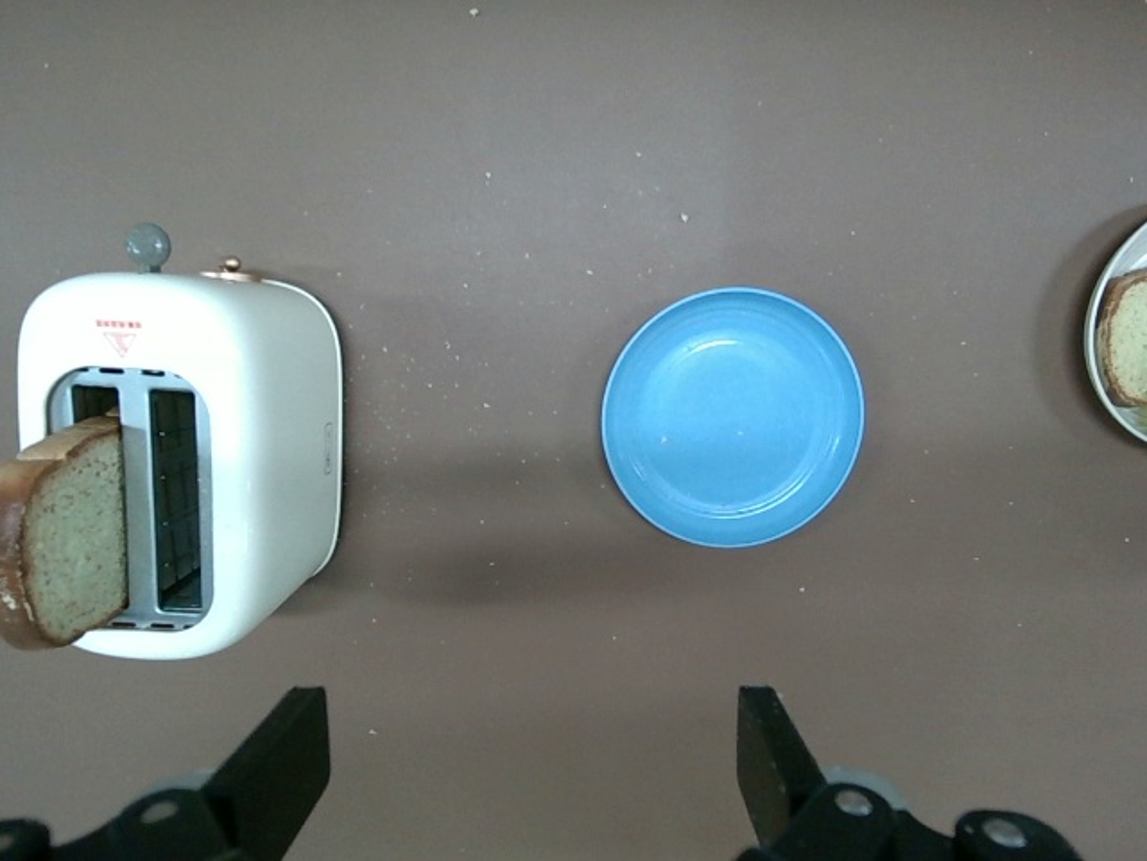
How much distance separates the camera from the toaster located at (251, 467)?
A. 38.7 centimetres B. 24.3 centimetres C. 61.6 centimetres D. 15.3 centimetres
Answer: A
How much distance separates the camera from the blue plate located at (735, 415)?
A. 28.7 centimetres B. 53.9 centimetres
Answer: B
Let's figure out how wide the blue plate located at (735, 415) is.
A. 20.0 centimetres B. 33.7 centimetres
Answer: A
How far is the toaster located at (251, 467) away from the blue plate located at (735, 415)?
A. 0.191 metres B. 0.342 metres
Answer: B
